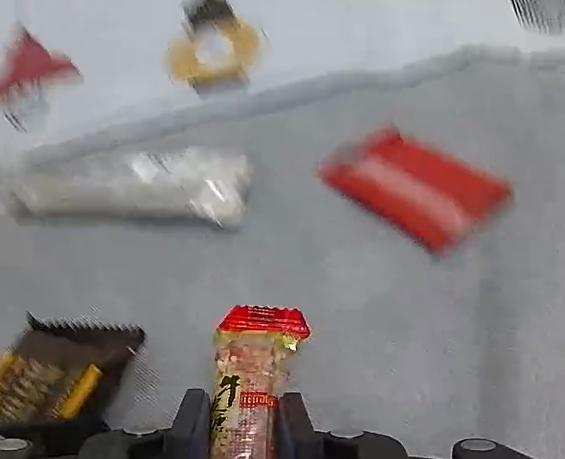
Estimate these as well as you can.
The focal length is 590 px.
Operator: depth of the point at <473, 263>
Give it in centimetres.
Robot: 24.4
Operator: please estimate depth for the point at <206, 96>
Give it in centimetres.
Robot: 36.0
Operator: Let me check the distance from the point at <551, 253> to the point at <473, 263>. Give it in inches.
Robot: 1.4
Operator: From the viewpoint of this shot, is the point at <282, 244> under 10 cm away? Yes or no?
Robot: no
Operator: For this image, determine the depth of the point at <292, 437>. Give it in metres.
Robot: 0.103
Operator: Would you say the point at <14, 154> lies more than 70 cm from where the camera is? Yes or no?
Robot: no
